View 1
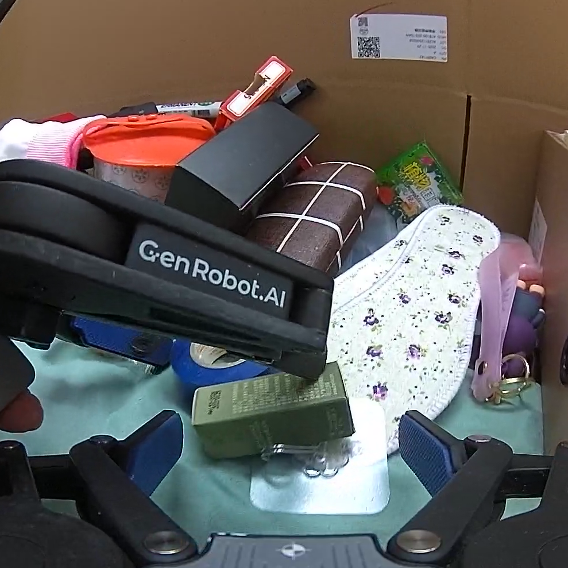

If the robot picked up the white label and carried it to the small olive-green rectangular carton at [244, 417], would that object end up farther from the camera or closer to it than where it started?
closer
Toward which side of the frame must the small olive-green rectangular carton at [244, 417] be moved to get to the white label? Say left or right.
right
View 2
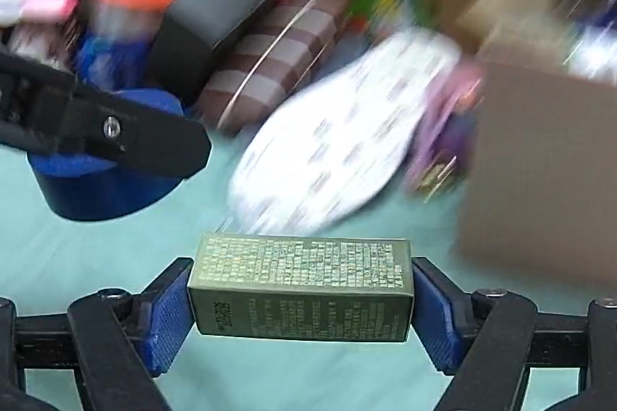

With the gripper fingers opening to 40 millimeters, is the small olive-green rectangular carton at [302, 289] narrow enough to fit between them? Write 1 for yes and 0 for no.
1
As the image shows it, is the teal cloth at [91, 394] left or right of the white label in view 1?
left
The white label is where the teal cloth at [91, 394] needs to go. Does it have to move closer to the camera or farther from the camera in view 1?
farther
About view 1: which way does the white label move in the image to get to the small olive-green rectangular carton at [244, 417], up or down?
down
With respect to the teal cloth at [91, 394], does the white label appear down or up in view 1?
up
